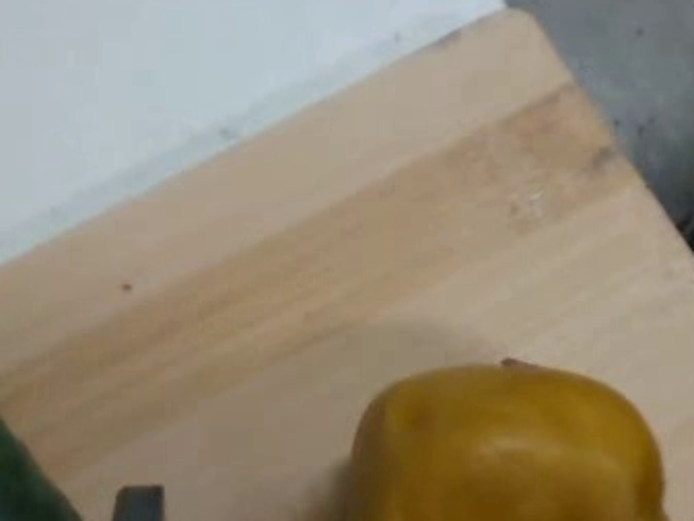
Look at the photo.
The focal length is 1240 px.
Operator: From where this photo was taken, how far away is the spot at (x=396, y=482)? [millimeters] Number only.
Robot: 202
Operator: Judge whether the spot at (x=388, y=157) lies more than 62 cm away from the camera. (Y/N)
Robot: N
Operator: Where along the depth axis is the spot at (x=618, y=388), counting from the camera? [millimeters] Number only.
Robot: 254
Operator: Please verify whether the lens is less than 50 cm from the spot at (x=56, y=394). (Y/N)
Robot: Y
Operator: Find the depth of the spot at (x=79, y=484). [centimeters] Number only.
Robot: 24
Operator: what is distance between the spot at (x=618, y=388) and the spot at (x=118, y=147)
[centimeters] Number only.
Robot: 12
